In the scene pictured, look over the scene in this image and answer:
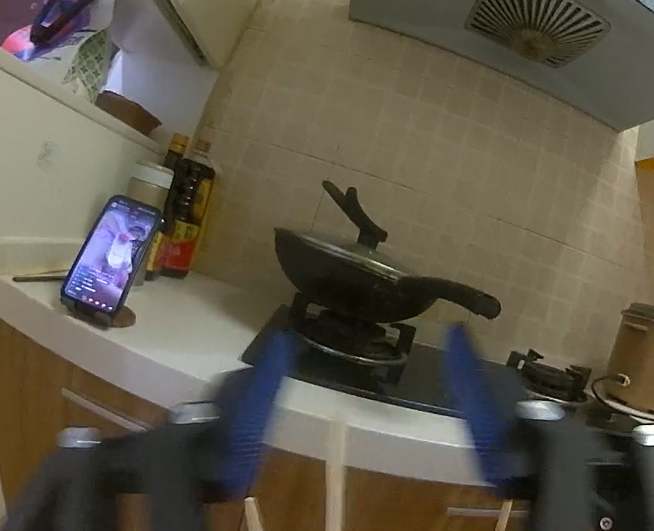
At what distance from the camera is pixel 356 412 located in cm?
42.7

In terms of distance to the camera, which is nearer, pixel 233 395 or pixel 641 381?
pixel 233 395

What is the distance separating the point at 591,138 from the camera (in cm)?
95.1

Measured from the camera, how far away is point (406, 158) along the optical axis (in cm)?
96.3

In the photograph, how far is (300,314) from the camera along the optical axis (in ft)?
2.353

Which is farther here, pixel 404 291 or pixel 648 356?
pixel 648 356

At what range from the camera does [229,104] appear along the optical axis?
96.0 centimetres

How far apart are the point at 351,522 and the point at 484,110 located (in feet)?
3.231

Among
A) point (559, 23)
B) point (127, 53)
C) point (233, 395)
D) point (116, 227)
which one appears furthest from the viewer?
point (127, 53)

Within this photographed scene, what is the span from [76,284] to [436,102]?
0.913 m

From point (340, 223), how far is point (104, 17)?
71.5 centimetres

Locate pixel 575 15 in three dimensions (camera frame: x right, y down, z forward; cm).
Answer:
(52.1, -53.3, 61.4)

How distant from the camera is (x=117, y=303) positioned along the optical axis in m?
0.408

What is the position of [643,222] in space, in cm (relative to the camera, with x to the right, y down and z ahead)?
(97.5, -11.6, 95.9)

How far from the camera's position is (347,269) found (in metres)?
0.583

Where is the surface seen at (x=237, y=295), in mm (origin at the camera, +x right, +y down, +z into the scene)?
(-193, 67, 853)

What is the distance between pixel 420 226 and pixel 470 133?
28.3cm

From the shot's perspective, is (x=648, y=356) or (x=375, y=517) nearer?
(x=375, y=517)

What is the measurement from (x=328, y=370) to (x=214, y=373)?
176 mm

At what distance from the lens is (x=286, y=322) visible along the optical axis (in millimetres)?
718

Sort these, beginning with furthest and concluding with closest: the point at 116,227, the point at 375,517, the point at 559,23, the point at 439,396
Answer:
1. the point at 559,23
2. the point at 439,396
3. the point at 116,227
4. the point at 375,517

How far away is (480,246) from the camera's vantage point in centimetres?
97.3

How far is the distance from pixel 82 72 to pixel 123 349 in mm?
545
